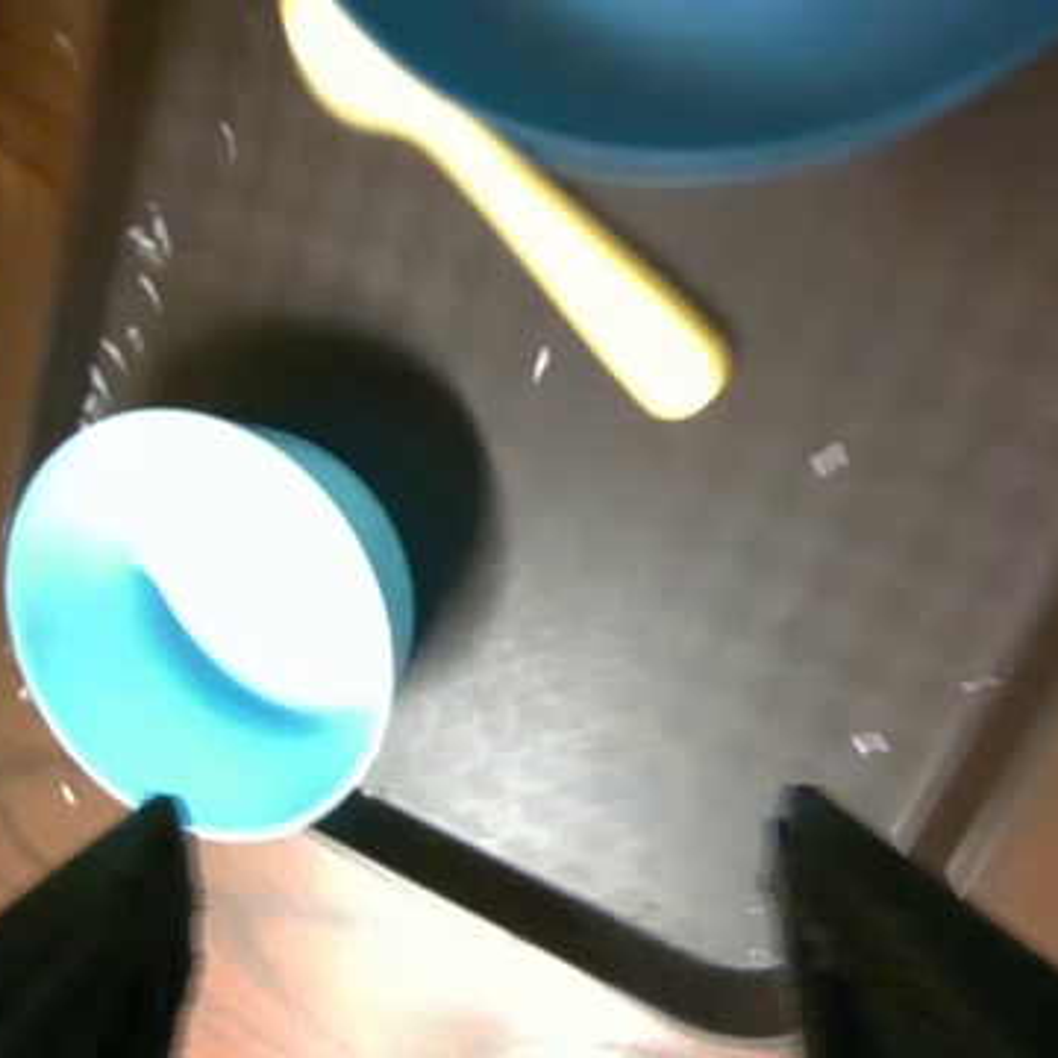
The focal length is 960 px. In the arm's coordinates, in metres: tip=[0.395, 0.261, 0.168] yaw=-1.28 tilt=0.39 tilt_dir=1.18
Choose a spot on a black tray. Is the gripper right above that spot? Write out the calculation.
Black tray: pixel (730, 621)
Going straight down, the gripper lands at: (666, 543)
Offset right in the picture ≈ 0.018 m
Offset up in the picture ≈ -0.021 m
Picture right, in the arm's axes = (cos(yaw), sin(yaw)) = (cos(-1.28), sin(-1.28)) = (0.287, -0.958)
Picture up, in the arm's axes = (-sin(yaw), cos(yaw)) = (0.958, 0.287)
Move = offset right × picture right + offset up × picture up = 0.018 × (0.287, -0.958) + (-0.021) × (0.958, 0.287) = (-0.015, -0.023) m
New position = tip + move = (0.395, 0.261) + (-0.015, -0.023) = (0.380, 0.238) m
Distance to move = √((-0.015)² + (-0.023)²) = 0.027 m
Lined up (within 0.02 m)? 0.027 ≥ 0.02, so no
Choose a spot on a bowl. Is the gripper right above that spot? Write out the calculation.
Bowl: pixel (210, 586)
Going straight down, the gripper lands at: (666, 543)
Offset right in the picture ≈ -0.143 m
Offset up in the picture ≈ -0.024 m
Picture right, in the arm's axes = (cos(yaw), sin(yaw)) = (cos(-1.28), sin(-1.28)) = (0.287, -0.958)
Picture up, in the arm's axes = (-sin(yaw), cos(yaw)) = (0.958, 0.287)
Move = offset right × picture right + offset up × picture up = -0.143 × (0.287, -0.958) + (-0.024) × (0.958, 0.287) = (-0.064, 0.130) m
New position = tip + move = (0.395, 0.261) + (-0.064, 0.130) = (0.331, 0.391) m
Distance to move = √((-0.064)² + 0.130²) = 0.145 m
Lined up (within 0.02 m)? 0.145 ≥ 0.02, so no
